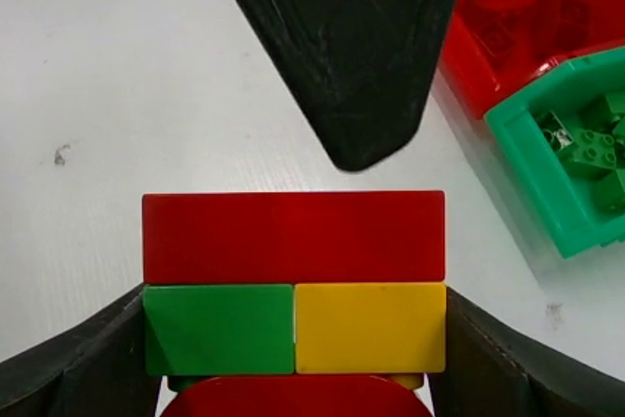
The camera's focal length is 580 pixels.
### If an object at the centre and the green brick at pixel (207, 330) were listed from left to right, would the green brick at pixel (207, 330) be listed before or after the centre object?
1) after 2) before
2)

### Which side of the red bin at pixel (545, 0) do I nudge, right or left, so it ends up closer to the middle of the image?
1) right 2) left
1)

